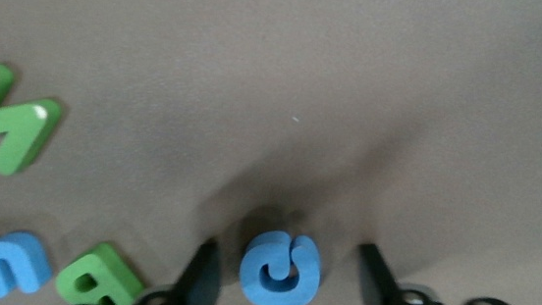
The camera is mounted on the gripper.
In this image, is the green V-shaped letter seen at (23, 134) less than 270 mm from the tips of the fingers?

yes

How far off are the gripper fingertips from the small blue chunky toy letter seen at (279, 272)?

I'd put it at 0.021 m.

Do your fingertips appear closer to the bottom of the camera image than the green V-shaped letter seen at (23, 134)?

Yes.

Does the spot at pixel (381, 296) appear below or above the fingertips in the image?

In the image, the spot at pixel (381, 296) is below the fingertips.

